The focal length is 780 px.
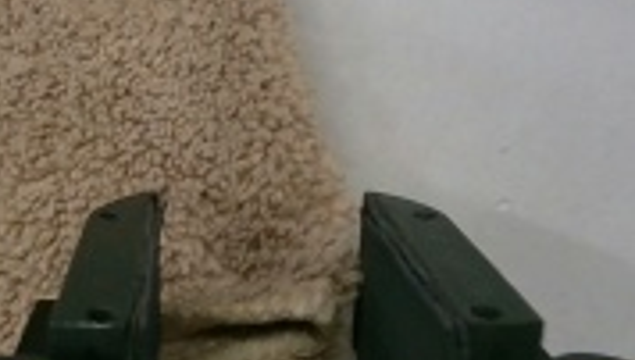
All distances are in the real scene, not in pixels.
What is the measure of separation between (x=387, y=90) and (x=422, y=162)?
0.02 meters

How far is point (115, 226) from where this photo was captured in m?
0.09

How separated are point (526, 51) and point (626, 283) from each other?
0.04 meters

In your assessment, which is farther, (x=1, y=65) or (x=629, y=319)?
(x=1, y=65)

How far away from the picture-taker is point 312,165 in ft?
0.34

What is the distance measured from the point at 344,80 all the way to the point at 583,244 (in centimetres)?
4.9

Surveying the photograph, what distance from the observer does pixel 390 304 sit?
0.09 m

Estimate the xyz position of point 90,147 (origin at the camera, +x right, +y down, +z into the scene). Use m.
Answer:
(-0.035, -0.005, 0.117)

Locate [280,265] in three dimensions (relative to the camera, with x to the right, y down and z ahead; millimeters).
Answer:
(-5, 11, 97)

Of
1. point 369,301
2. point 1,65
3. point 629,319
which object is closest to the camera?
point 369,301

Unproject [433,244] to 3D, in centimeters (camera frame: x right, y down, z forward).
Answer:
(1.2, 0.7, 8.4)

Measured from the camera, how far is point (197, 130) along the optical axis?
0.11 meters

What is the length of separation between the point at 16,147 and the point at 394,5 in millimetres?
75

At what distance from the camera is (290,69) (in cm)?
11.8

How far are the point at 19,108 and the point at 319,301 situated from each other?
0.07 metres

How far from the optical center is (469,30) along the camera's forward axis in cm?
14.5

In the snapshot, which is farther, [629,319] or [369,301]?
[629,319]

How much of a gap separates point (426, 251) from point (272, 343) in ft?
0.07

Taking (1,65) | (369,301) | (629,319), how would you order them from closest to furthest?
(369,301) → (629,319) → (1,65)

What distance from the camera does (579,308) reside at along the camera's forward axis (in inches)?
4.59

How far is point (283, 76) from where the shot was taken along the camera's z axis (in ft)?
0.38

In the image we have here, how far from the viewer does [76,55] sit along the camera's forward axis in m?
0.13
